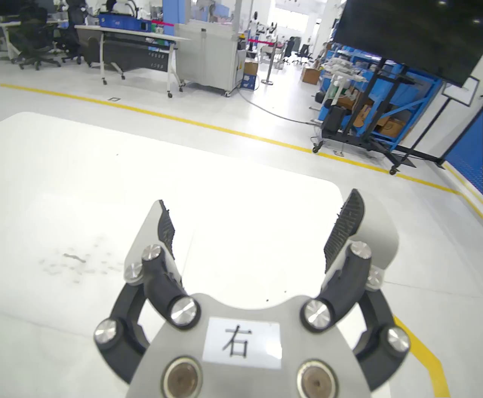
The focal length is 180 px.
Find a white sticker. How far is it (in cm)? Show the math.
Location: (234, 342)
Opposite edges: (205, 339), (281, 346)
Size in pixels = sqrt((281 - 205)**2 + (346 - 339)**2) = 76 px
True size ~ 2.2 cm
Distance = focal length * true size / size in pixels = 180 * 2.2 / 76 = 5.2 cm
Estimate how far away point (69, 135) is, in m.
0.457
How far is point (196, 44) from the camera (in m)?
2.626
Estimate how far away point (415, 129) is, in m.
2.301
